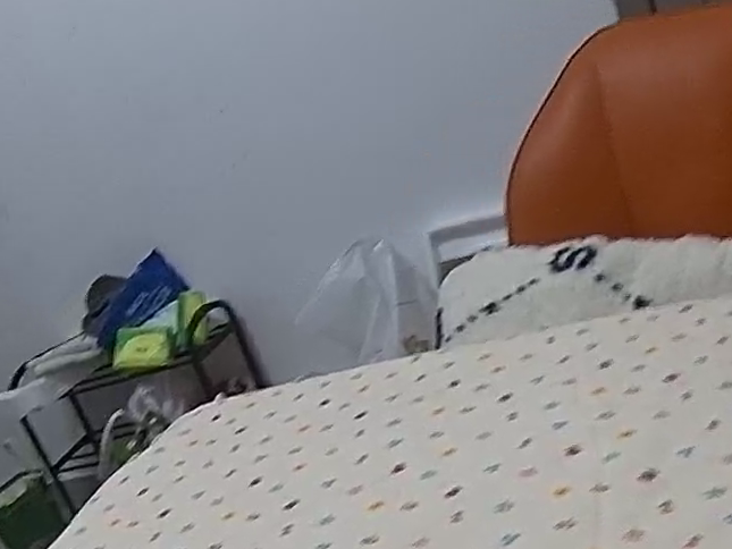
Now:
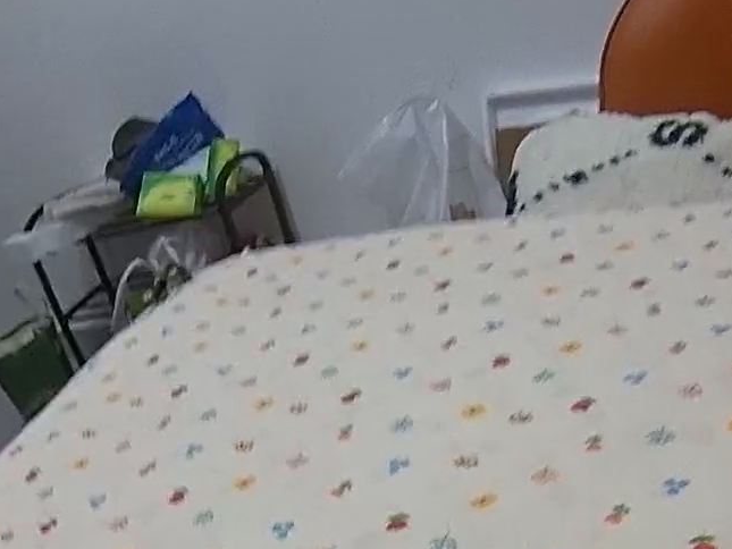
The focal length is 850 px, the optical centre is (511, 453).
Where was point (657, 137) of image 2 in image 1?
[555, 264]
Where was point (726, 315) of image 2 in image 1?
[565, 414]
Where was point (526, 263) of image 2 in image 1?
[423, 391]
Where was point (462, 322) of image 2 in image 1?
[373, 442]
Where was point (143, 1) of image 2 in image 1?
[103, 164]
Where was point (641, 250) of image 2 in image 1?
[511, 369]
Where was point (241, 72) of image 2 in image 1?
[200, 226]
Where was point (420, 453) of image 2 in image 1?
[338, 538]
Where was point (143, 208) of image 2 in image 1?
[119, 361]
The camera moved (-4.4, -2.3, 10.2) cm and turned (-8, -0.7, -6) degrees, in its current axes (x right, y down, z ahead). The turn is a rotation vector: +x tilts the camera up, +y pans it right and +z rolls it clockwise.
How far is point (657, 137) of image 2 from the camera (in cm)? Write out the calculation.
Same point in image 1: (555, 264)
Lens distortion: too large to triangulate
Depth ≈ 65.4 cm
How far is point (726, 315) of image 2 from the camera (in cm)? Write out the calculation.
Same point in image 1: (565, 414)
Lens distortion: too large to triangulate
Depth ≈ 31.1 cm
